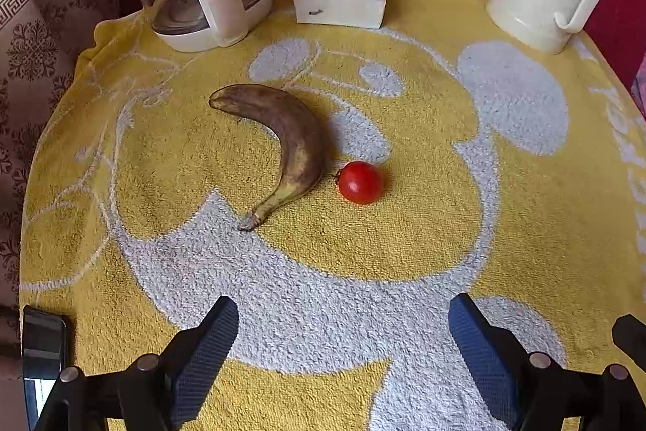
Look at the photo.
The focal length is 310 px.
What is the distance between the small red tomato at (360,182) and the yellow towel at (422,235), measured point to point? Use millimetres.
Around 56 mm.
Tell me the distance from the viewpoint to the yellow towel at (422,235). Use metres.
Around 0.207 m.
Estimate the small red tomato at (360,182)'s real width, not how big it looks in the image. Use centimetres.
Around 3.3 cm.
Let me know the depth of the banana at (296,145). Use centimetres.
Around 20.6 cm.
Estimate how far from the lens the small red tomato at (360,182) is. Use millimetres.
Around 198 mm.
